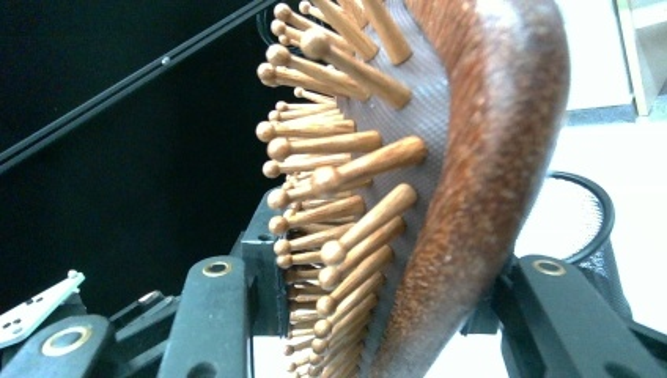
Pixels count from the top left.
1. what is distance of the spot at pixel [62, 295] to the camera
roughly 270 mm
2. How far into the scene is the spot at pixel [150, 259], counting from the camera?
roughly 1136 mm
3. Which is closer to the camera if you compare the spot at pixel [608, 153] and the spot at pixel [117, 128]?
the spot at pixel [608, 153]
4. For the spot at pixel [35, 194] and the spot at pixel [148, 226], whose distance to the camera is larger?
the spot at pixel [148, 226]
